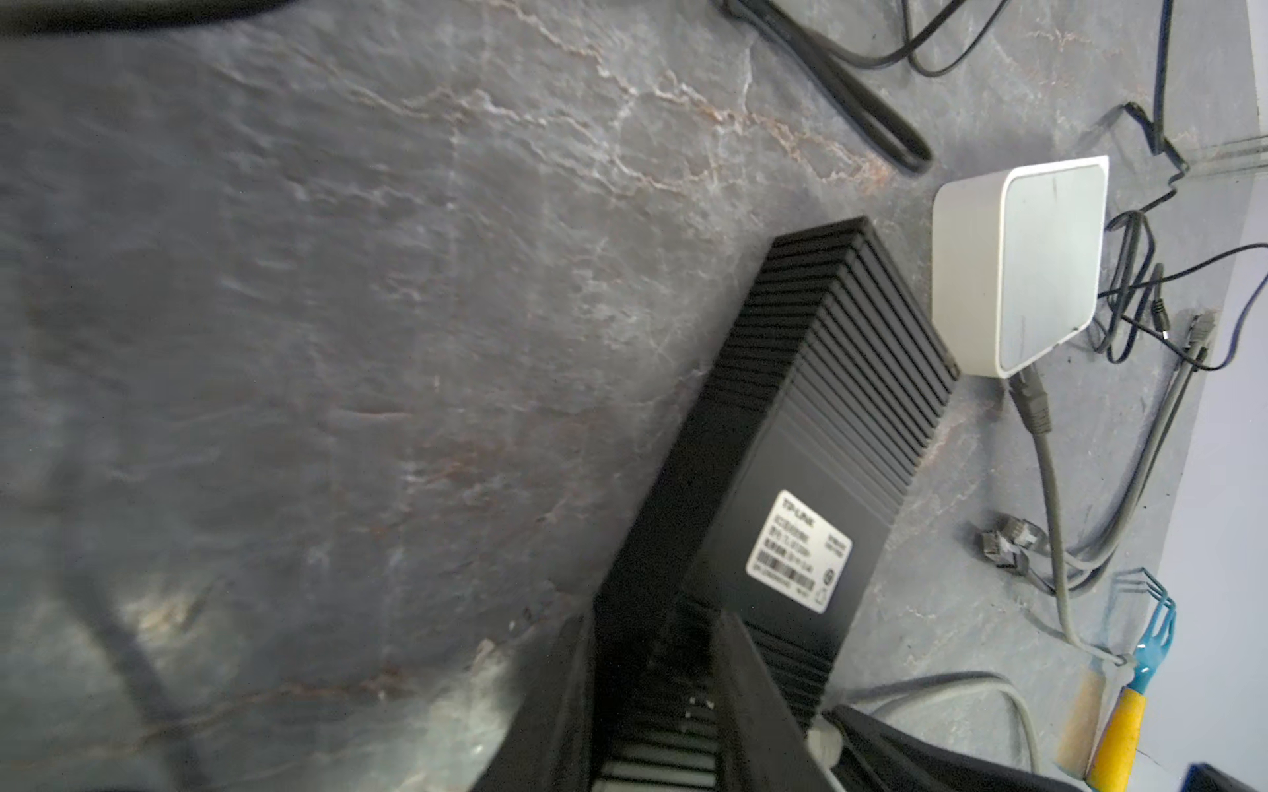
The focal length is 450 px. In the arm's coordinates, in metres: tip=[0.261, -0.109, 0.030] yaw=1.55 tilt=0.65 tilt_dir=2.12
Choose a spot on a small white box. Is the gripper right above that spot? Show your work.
Small white box: pixel (1019, 224)
Spot straight below the gripper: (638, 647)
Gap right in the picture ≈ 0.153 m
Gap up in the picture ≈ 0.096 m
Picture right, in the arm's axes = (cos(yaw), sin(yaw)) = (cos(1.55), sin(1.55)) = (0.021, 1.000)
Picture up, in the arm's axes = (-sin(yaw), cos(yaw)) = (-1.000, 0.021)
Move = gap right * picture right + gap up * picture up = 0.153 * (0.021, 1.000) + 0.096 * (-1.000, 0.021) = (-0.093, 0.155) m
Target = tip + move = (0.261, -0.109) + (-0.093, 0.155) = (0.168, 0.046) m
Distance to move = sqrt((-0.093)^2 + 0.155^2) = 0.181 m
Lined up (within 0.02 m)? 0.181 >= 0.02, so no
